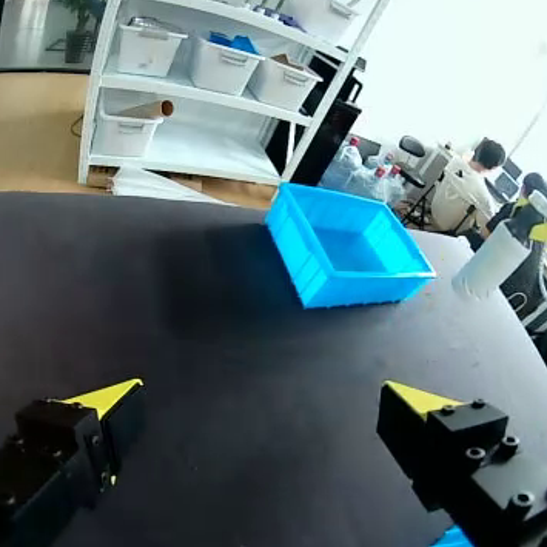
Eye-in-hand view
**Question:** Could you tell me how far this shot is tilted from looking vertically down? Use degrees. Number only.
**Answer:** 49

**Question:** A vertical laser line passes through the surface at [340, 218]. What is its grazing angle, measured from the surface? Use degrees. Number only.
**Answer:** 7

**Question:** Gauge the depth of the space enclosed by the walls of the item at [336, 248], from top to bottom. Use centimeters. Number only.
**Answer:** 6.6

